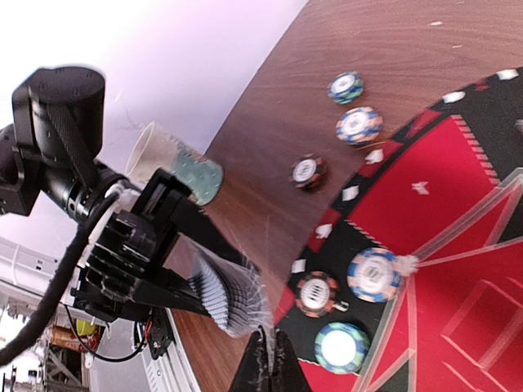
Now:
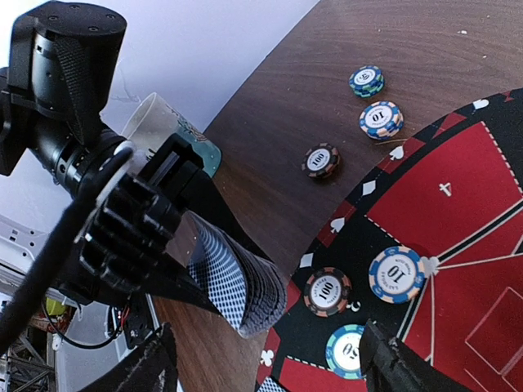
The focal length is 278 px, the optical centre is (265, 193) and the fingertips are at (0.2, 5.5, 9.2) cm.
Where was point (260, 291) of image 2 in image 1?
[239, 296]
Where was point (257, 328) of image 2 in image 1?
[243, 329]
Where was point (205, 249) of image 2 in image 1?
[199, 265]
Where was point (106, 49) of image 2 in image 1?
[90, 107]
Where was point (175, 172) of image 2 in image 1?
[163, 201]
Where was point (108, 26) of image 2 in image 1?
[88, 88]
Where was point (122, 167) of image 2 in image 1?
[109, 208]
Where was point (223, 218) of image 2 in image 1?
[205, 235]
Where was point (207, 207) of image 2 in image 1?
[192, 227]
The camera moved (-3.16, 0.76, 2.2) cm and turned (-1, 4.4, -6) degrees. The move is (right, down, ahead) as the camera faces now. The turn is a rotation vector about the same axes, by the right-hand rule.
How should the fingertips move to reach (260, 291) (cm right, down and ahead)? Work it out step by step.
In image 1: (239, 296)
Lens distortion: small
Without the rotation = (239, 296) rotated by (1, -4.4, 6) degrees = (207, 287)
Shift in x = 207 - 260 = -53 px
Pixels from centre = 207 - 265 = -58 px
Depth = (focal length * move right - pixels from centre * move ahead) / shift = (278 * (-3.16) - (-58) * 2.2) / (-53) = (-878.48 - (-127.6)) / (-53) = -750.88 / (-53) = 14.2 cm
Right of the camera ≈ -0.3 cm
Down from the camera ≈ 5.2 cm
Offset = (right, down, depth) - fingertips = (-0.3, 5.2, 14.2) - (0.2, 5.5, 9.2) = (-0.5, -0.3, 5.0) cm
Would the fingertips close on that exact spot? no
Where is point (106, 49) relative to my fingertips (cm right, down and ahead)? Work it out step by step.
In image 1: (90, 107)
Lens distortion: noticeable, but triangulation still works here
Without the rotation = (90, 107) rotated by (1, -4.4, 6) degrees = (68, 77)
Shift in x = 68 - 106 = -38 px
Pixels from centre = 68 - 265 = -197 px
Depth = (focal length * move right - pixels from centre * move ahead) / shift = (278 * (-3.16) - (-197) * 2.2) / (-38) = (-878.48 - (-433.4)) / (-38) = -445.08 / (-38) = 11.7 cm
Right of the camera ≈ -8.4 cm
Down from the camera ≈ -7.7 cm
Offset = (right, down, depth) - fingertips = (-8.4, -7.7, 11.7) - (0.2, 5.5, 9.2) = (-8.6, -13.2, 2.5) cm
Would the fingertips close on that exact spot? no
